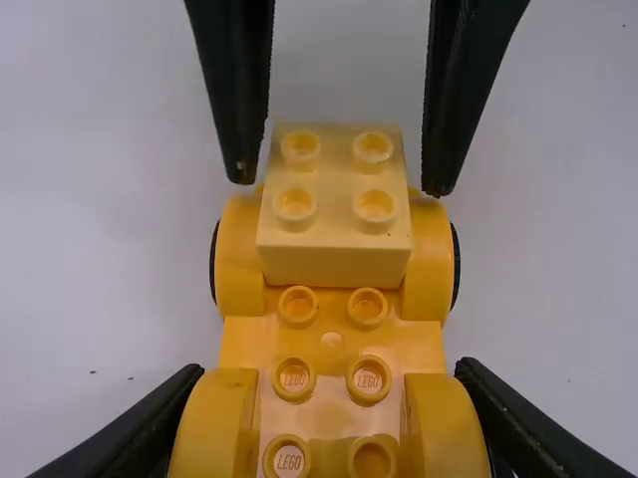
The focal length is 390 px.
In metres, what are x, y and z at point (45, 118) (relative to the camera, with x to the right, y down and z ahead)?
(-0.117, -0.052, 0.159)

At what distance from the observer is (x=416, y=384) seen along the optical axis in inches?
3.12

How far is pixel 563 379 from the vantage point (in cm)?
10.6

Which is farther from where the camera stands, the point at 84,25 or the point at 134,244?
the point at 84,25

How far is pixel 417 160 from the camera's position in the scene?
14.6cm

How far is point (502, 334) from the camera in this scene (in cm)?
11.2

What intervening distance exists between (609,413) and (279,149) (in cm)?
10.9

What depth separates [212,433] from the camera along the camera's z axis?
2.73 inches

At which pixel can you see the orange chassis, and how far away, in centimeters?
(332,342), 8.9 centimeters

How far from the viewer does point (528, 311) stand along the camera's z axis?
11.6 cm

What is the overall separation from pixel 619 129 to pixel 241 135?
156mm

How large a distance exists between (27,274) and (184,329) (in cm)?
5.6

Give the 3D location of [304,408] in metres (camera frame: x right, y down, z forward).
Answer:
(-0.005, 0.035, 0.083)

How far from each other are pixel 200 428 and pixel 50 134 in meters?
0.144

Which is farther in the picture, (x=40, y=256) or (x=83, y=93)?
(x=83, y=93)

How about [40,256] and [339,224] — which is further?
[40,256]

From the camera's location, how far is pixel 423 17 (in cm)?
19.7

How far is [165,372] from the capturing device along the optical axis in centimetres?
10.6
